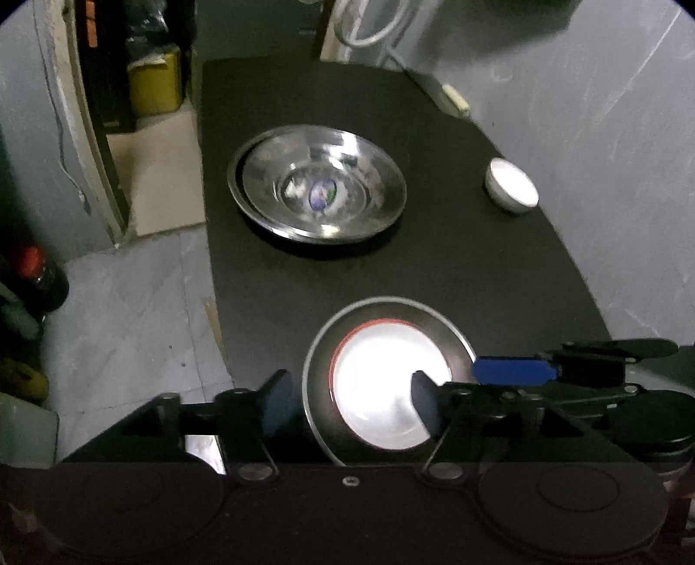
**Question:** Give a pixel on the black table, and its distance along the optical axis in inches.
**Answer:** (478,269), 13.2 inches

**Question:** The small white bowl seen at (513,187) is how far from the camera?
**Answer:** 15.4 inches

**Question:** Locate a steel plate with one point.
**Answer:** (314,370)

